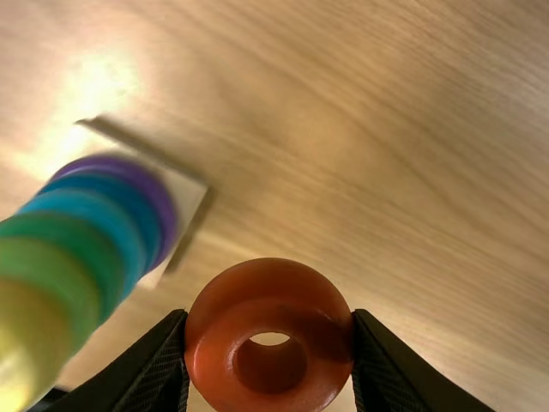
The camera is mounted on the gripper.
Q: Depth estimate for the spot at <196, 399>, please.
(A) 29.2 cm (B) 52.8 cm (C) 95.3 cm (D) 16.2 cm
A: (A)
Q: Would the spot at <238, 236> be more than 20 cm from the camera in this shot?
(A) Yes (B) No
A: (A)
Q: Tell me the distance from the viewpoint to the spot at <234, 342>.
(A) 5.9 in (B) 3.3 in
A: (B)
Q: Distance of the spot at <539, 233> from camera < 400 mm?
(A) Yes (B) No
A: (A)
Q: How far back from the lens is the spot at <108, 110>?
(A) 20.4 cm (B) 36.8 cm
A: (A)
